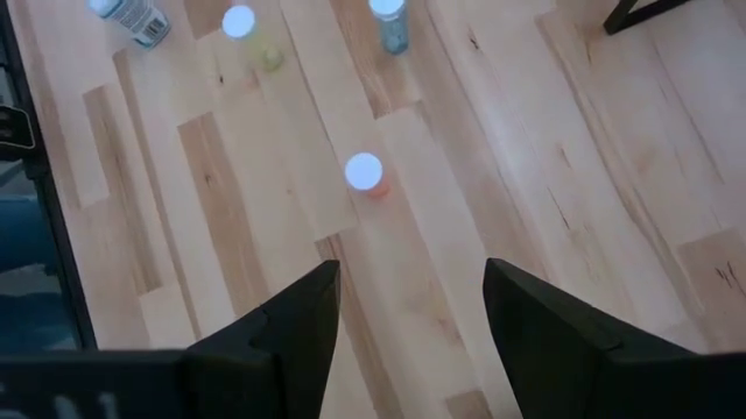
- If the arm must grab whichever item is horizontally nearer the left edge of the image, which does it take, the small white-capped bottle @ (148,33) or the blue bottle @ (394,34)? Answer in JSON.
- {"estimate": "the small white-capped bottle"}
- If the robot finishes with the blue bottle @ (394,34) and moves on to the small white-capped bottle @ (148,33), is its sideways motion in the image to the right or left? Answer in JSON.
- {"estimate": "left"}
